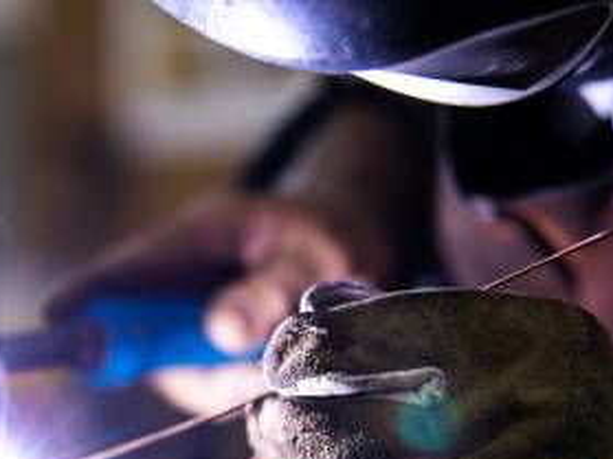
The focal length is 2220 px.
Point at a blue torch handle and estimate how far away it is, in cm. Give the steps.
Position in the image: (152, 337)
Edges: (104, 337), (260, 345)
Size in the image = √((260 - 104)² + (345 - 337)²) = 156 px
Actual size ≈ 9.1 cm
Distance = focal length × actual size / size in the image = 2220 × 9.1 / 156 = 129.5 cm
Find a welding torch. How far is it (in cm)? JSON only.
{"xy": [67, 343], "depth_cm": 124.1}
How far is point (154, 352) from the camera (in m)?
1.29
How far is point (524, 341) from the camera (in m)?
0.88
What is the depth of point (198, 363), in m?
1.29
